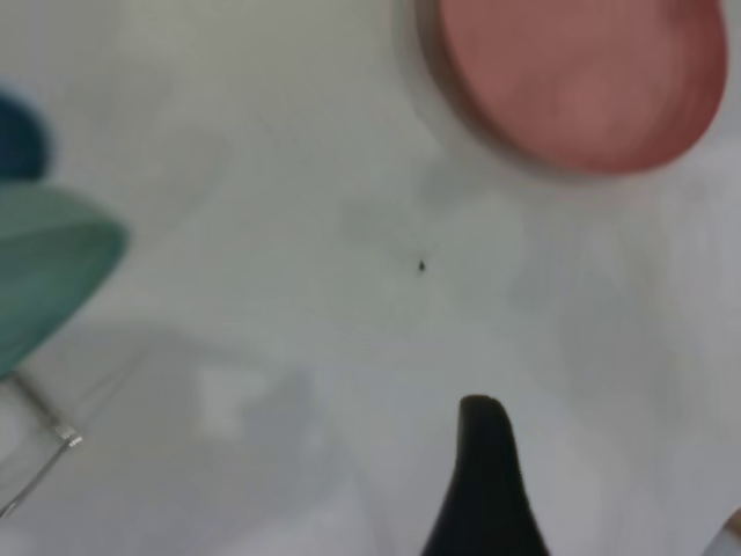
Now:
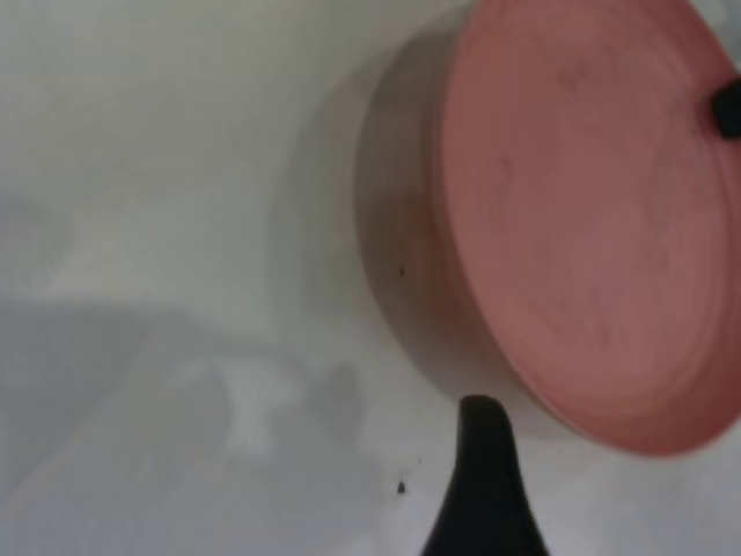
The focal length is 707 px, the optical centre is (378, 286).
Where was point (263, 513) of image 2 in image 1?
[322, 281]
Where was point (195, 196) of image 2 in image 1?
[261, 53]
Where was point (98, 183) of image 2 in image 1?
[194, 42]
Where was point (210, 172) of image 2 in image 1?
[270, 35]
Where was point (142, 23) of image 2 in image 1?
out of view
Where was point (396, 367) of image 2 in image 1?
[414, 184]
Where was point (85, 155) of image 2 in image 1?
[183, 22]
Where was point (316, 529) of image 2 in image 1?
[360, 295]
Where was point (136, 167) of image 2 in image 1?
[218, 31]
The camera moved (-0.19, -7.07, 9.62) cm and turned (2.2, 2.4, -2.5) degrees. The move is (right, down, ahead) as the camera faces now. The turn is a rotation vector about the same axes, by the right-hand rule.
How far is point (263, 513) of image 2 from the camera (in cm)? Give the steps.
In image 1: (322, 281)
Lens distortion: small
Without the rotation = (322, 281) rotated by (-2.2, -2.4, 2.5) degrees = (292, 305)
Shift in y = 305 - 513 = -208 px
Pixels from centre = 305 - 286 = 19 px
Depth = (focal length × move down - pixels from centre × move ahead) / shift = (707 × (-7.07) - 19 × 9.62) / (-208) = (-4998.49 - 182.78) / (-208) = -5181.27 / (-208) = 24.9 cm
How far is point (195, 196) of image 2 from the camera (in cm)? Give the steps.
In image 1: (261, 53)
Lens distortion: small
Without the rotation = (261, 53) rotated by (-2.2, -2.4, 2.5) degrees = (242, 76)
Shift in y = 76 - 196 = -120 px
Pixels from centre = 76 - 286 = -210 px
Depth = (focal length × move down - pixels from centre × move ahead) / shift = (707 × (-7.07) - (-210) × 9.62) / (-120) = (-4998.49 - (-2020.2)) / (-120) = -2978.29 / (-120) = 24.8 cm
